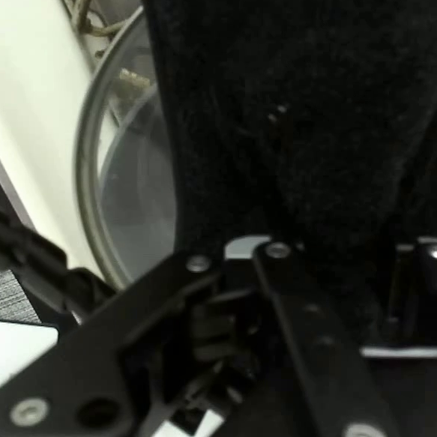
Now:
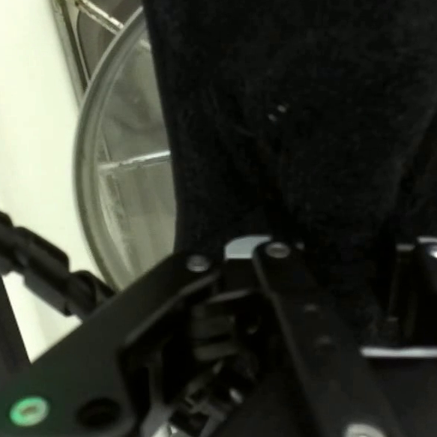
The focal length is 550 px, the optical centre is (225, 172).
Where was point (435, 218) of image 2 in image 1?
moved
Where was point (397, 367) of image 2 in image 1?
on the gripper
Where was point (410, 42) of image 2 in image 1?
moved
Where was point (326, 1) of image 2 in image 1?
moved
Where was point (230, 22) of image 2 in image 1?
moved
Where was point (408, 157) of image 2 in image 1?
moved
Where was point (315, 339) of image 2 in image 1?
on the gripper
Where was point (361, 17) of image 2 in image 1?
moved
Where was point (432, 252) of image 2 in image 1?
on the gripper
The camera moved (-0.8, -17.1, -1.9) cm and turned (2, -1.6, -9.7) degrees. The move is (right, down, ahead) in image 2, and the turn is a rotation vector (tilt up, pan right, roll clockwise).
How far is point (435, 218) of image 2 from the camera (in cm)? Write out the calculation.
Same point in image 1: it moved, so can't triangulate
Depth: about 15.2 cm
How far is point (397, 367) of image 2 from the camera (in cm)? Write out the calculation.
Same point in image 1: it moves with the camera, so can't triangulate
Depth: about 9.3 cm
